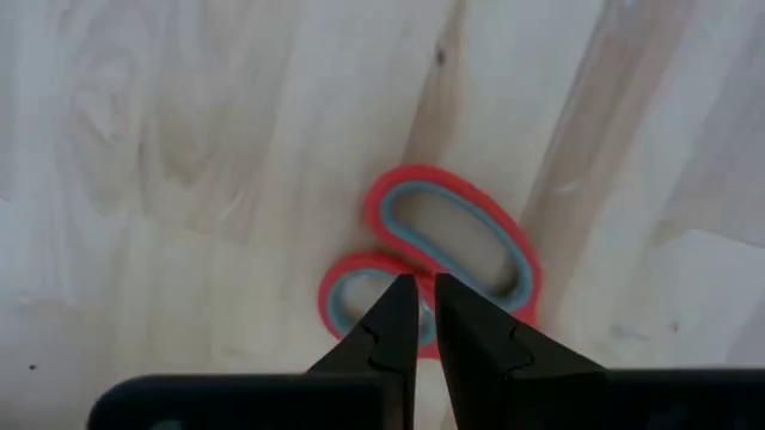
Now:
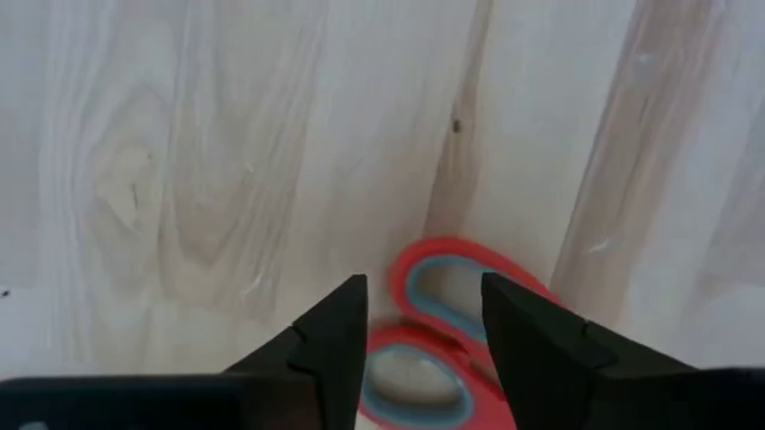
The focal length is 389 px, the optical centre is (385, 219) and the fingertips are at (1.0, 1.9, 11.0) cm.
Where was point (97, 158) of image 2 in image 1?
[75, 64]
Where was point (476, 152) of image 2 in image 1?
[458, 86]
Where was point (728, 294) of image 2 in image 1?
[682, 241]
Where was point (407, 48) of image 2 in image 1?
out of view
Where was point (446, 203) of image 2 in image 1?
[426, 134]
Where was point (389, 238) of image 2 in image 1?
[365, 162]
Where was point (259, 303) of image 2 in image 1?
[237, 225]
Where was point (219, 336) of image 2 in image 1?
[197, 257]
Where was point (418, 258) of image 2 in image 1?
[394, 185]
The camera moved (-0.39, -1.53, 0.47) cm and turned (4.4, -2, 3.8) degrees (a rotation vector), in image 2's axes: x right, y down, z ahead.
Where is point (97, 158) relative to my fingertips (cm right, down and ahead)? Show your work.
Same point in image 1: (75, 64)
Lens distortion: small
With the camera's turn undone = (75, 64) rotated by (-4.4, 2, -3.8) degrees = (96, 120)
Shift in y = 120 - 158 = -38 px
Pixels from centre = 120 - 219 = -99 px
Depth = (focal length * move down - pixels from centre * move ahead) / shift = (389 * (-1.53) - (-99) * 0.47) / (-38) = (-595.17 - (-46.53)) / (-38) = -548.64 / (-38) = 14.4 cm
Right of the camera = (x - centre x) * depth / focal length = (97 - 385) * 14.4 / 389 = -10.7 cm
Down from the camera = (y - centre y) * depth / focal length = (158 - 219) * 14.4 / 389 = -2.3 cm
From the fingertips = (right, down, depth) - fingertips = (-10.7, -2.3, 14.4) - (1.0, 1.9, 11.0) = (-11.7, -4.2, 3.4) cm
Between the fingers? no
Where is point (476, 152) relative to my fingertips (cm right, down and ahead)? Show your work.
Same point in image 1: (458, 86)
Lens distortion: small
With the camera's turn undone = (458, 86) rotated by (-4.4, 2, -3.8) degrees = (462, 113)
Shift in y = 113 - 152 = -39 px
Pixels from centre = 113 - 219 = -106 px
Depth = (focal length * move down - pixels from centre * move ahead) / shift = (389 * (-1.53) - (-106) * 0.47) / (-39) = (-595.17 - (-49.82)) / (-39) = -545.35 / (-39) = 14.0 cm
Right of the camera = (x - centre x) * depth / focal length = (476 - 385) * 14.0 / 389 = 3.3 cm
Down from the camera = (y - centre y) * depth / focal length = (152 - 219) * 14.0 / 389 = -2.4 cm
From the fingertips = (right, down, depth) - fingertips = (3.3, -2.4, 14.0) - (1.0, 1.9, 11.0) = (2.3, -4.3, 3.0) cm
Between the fingers? no
